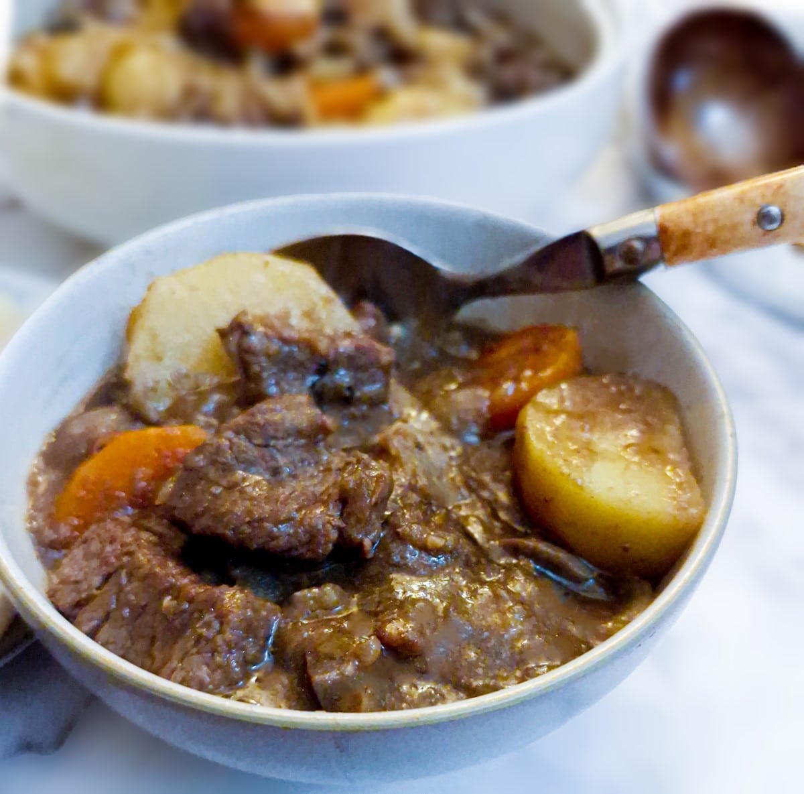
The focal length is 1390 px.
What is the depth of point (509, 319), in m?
0.318
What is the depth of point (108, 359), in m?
0.298
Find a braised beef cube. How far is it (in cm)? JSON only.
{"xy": [161, 606], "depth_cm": 25.1}
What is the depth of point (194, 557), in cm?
26.8
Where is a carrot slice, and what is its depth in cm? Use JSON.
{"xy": [124, 474], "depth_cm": 27.6}
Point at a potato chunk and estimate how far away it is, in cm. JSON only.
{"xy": [209, 307], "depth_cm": 29.6}
